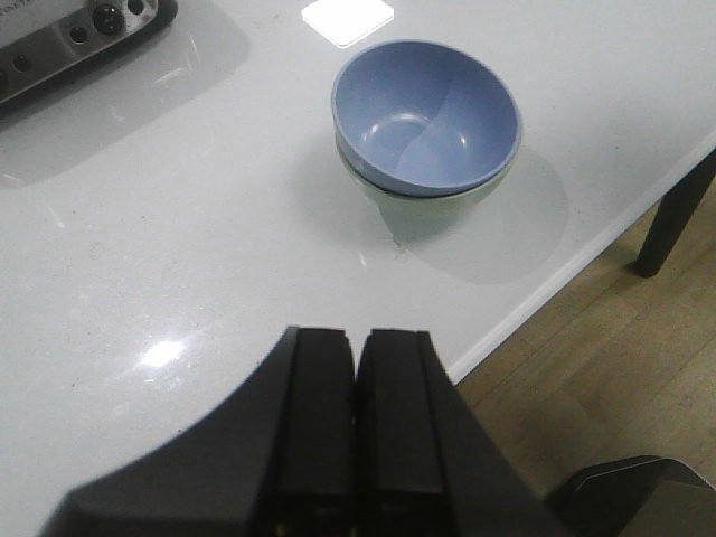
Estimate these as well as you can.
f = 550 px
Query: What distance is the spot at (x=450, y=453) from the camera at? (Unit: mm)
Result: ~76 mm
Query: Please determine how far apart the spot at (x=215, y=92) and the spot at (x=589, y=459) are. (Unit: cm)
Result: ~95.0 cm
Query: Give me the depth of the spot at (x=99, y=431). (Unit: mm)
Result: ~355 mm
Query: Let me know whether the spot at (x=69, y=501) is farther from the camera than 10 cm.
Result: no
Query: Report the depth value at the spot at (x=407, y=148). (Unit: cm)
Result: ~43.2 cm
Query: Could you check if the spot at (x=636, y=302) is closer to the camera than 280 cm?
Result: yes
